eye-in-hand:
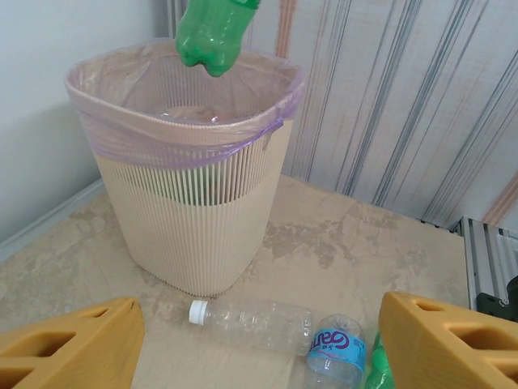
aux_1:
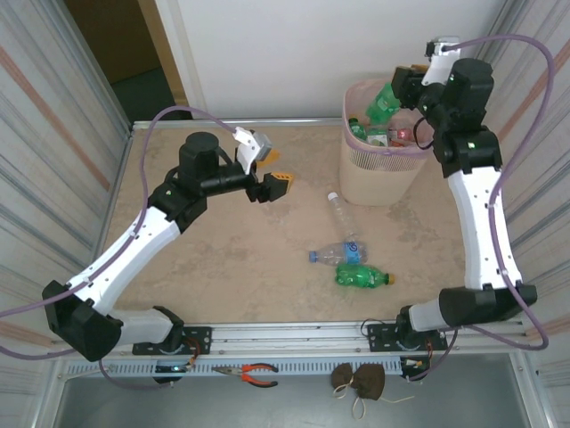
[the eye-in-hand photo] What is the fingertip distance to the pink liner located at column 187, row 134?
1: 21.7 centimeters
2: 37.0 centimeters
1
